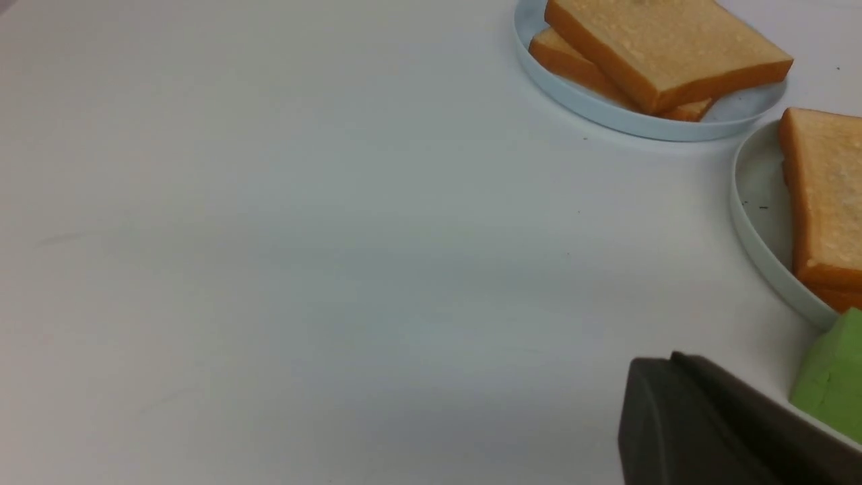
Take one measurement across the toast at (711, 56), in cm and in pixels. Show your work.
Real span: about 13.0 cm
Edges: (585, 56), (790, 56)
Span in pixels = 790 - 585 = 205 px
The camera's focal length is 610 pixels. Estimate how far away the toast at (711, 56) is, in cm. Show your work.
Distance = focal length * real span / span in pixels = 610 * 13.0 / 205 = 38.7 cm
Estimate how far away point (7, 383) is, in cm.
22.3
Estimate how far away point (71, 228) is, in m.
0.275
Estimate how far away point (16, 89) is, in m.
0.335
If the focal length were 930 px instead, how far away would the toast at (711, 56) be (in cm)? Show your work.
Distance = focal length * real span / span in pixels = 930 * 13.0 / 205 = 59.0 cm
